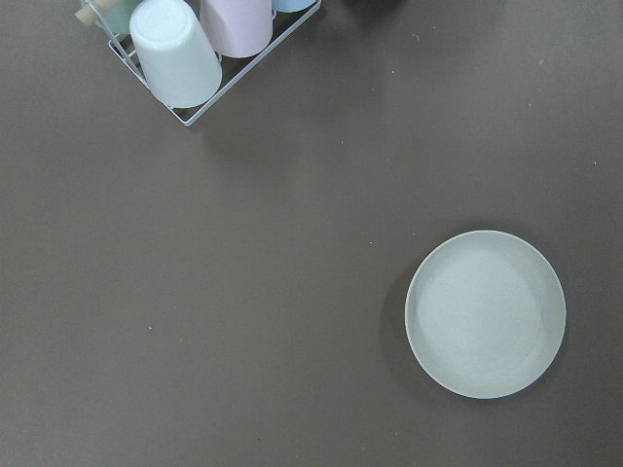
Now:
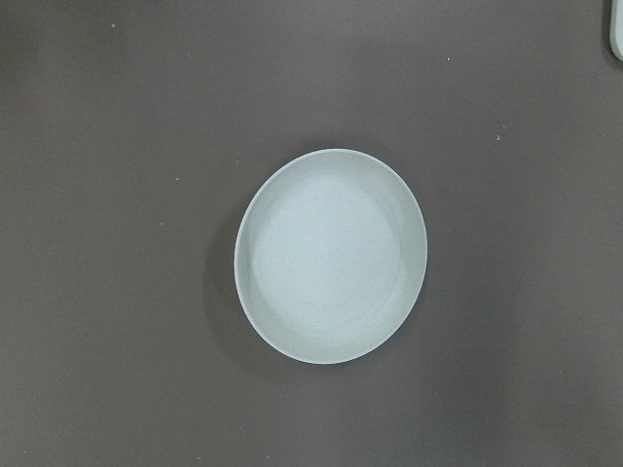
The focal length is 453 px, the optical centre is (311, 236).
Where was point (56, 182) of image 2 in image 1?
[299, 242]
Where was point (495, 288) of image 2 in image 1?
out of view
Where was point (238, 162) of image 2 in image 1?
[413, 236]
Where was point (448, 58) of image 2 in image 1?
[592, 161]
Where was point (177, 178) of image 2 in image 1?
[371, 244]
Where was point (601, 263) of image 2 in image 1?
out of view
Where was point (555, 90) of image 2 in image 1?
out of view
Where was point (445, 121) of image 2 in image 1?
[588, 211]
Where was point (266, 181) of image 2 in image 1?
[433, 251]
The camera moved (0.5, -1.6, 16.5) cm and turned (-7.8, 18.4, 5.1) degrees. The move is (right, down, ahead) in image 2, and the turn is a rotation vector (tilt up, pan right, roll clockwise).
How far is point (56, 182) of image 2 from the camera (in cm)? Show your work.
In image 1: (299, 242)
Lens distortion: small
With the camera's turn undone = (299, 242) rotated by (7.8, -18.4, -5.1) degrees = (144, 186)
Parallax in x = 144 - 56 = 88 px
Pixels from centre = 144 - 311 = -167 px
Depth = (focal length · move right - pixels from centre · move ahead) / parallax = (453 · 0.5 - (-167) · 16.5) / 88 = (226.5 - (-2755.5)) / 88 = 2982 / 88 = 33.9 cm
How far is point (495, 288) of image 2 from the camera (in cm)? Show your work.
In image 1: out of view, so can't triangulate
Depth by eye ≈ 53.5 cm
